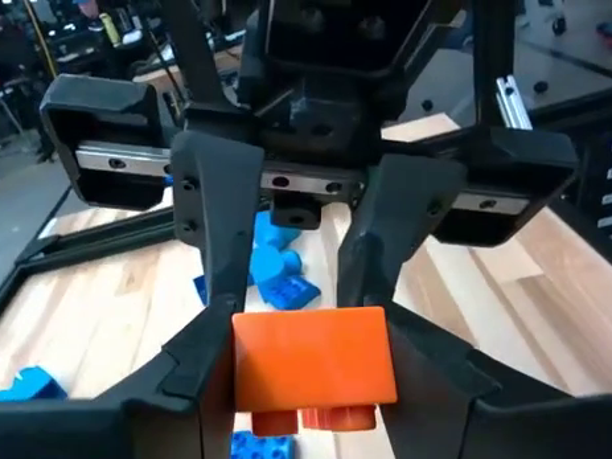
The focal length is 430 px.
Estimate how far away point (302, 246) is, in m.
0.543
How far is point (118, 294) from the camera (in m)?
0.571
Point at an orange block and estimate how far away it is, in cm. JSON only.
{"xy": [312, 355], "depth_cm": 8.5}
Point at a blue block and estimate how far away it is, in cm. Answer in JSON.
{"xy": [262, 455], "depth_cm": 31.6}
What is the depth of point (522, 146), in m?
0.145
